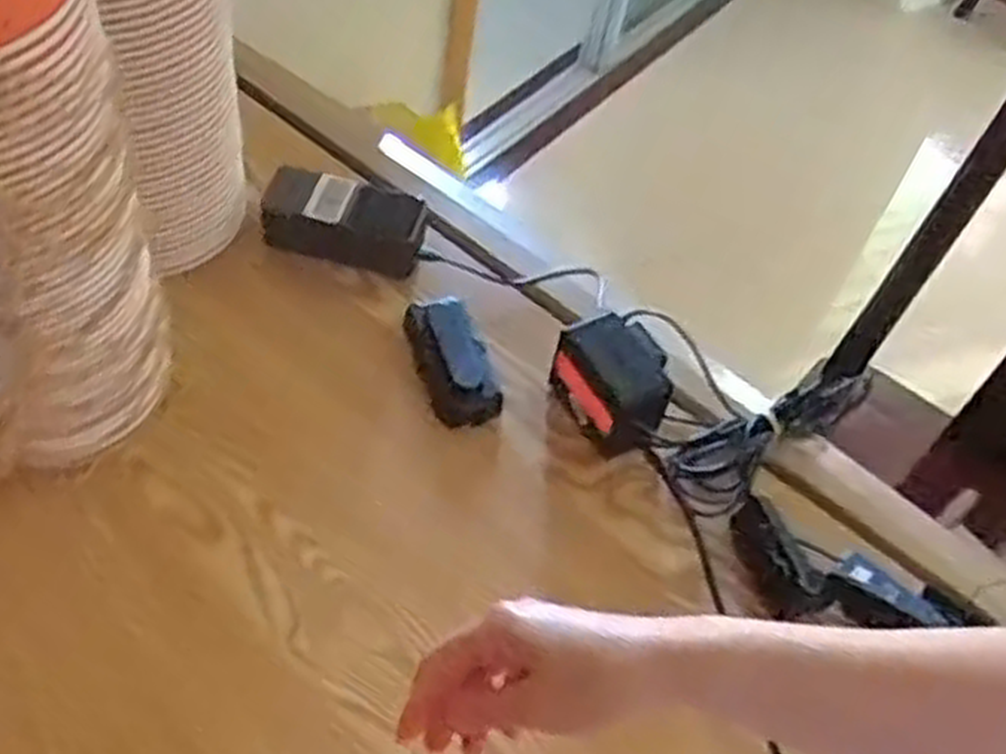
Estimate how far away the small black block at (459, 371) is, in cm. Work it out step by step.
Edge pixels: (427, 301), (478, 427)
Actual span ~ 10.3 cm
Span in pixels = sqrt((478 - 427)**2 + (427 - 301)**2) = 136 px
Focal length ~ 1010 px
Depth = focal length * actual span / span in pixels = 1010 * 10.3 / 136 = 76.5 cm
